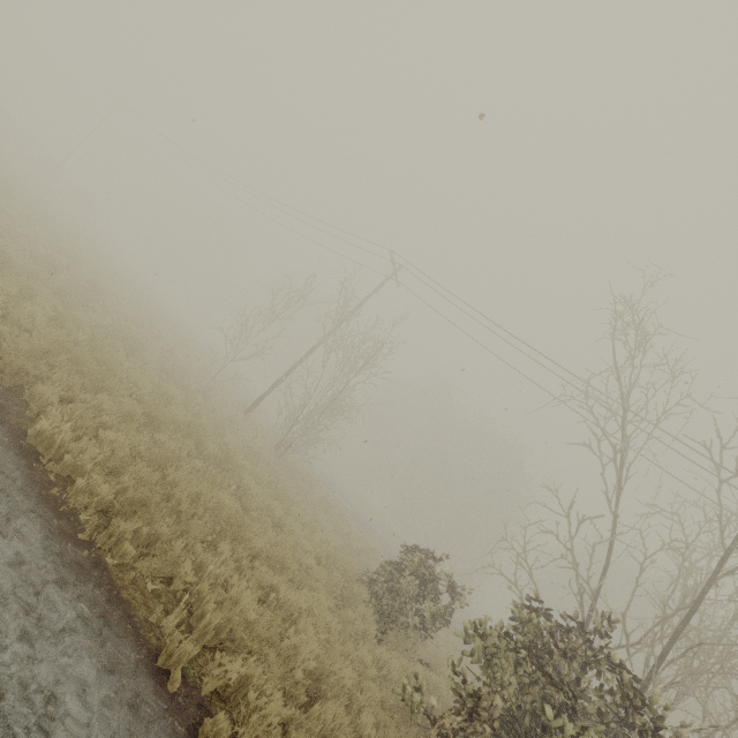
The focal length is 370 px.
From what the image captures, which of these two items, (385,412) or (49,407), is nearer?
(49,407)

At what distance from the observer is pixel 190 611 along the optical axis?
479 cm

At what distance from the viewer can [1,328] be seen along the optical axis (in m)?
6.22

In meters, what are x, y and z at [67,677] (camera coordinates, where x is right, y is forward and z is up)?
(-2.53, 3.10, -2.59)

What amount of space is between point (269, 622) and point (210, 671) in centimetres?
132

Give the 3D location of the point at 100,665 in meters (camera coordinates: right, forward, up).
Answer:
(-2.45, 3.38, -2.72)

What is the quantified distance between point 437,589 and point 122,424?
28.4ft

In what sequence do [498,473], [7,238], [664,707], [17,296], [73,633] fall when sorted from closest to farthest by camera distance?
1. [73,633]
2. [664,707]
3. [17,296]
4. [7,238]
5. [498,473]

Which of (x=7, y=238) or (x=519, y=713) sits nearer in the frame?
(x=519, y=713)

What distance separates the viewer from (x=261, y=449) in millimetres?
16062

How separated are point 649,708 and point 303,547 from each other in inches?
285

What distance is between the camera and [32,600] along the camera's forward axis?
339 centimetres

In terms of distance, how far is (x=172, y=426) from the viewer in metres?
8.67

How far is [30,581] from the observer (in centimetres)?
349

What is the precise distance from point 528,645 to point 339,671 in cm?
322

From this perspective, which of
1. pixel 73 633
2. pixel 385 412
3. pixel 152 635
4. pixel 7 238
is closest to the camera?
pixel 73 633

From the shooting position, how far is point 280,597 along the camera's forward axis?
6.48 metres

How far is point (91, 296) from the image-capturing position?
12117 millimetres

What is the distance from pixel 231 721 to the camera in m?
3.93

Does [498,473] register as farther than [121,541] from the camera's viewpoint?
Yes

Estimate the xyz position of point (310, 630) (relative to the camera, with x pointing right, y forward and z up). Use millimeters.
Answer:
(-806, 5109, -3616)
